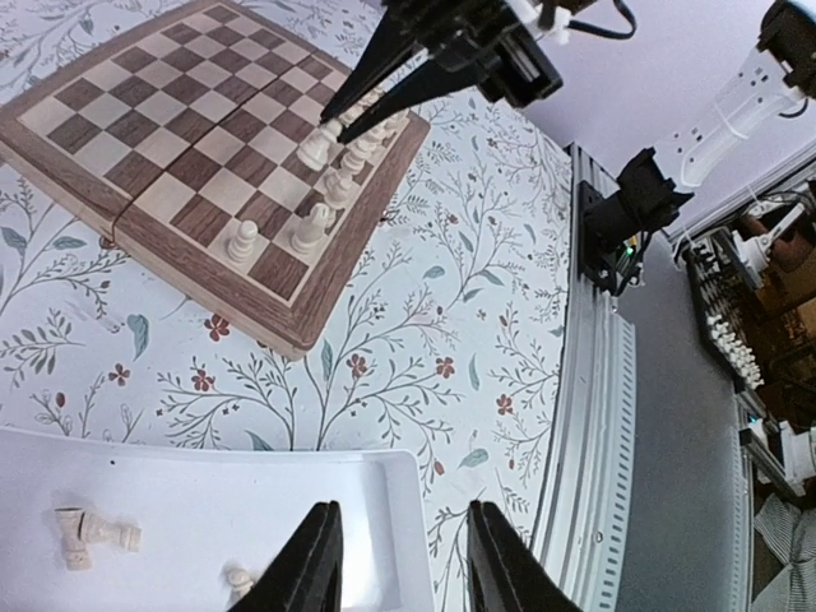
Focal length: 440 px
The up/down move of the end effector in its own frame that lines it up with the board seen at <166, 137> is 3 inches up.
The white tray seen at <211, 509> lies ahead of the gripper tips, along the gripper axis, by 3 inches.
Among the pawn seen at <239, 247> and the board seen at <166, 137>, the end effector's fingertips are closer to the pawn.
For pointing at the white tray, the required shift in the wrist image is down.
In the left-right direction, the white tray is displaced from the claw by 4 inches to the left.
